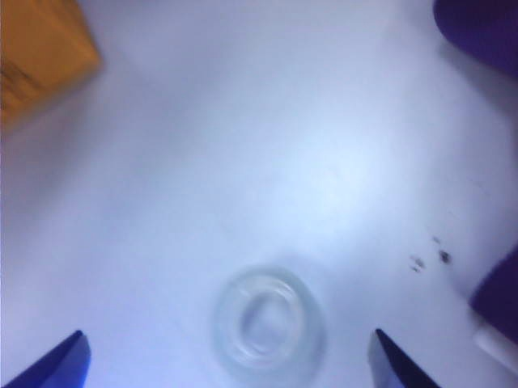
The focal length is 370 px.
lateral move to align with the roll @ <265, 324>	right 0.3 inches
gripper advance to level with the roll @ <265, 324>	2.0 inches
